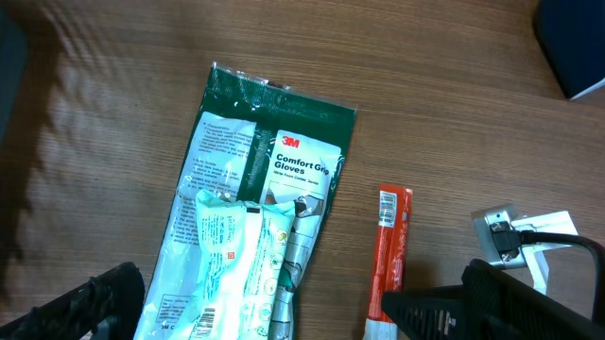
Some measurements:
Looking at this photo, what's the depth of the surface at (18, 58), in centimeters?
Around 26.6cm.
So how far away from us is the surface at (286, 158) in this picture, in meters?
Around 0.271m.
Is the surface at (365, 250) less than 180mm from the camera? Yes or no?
No.
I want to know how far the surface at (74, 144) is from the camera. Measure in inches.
Around 10.5in.
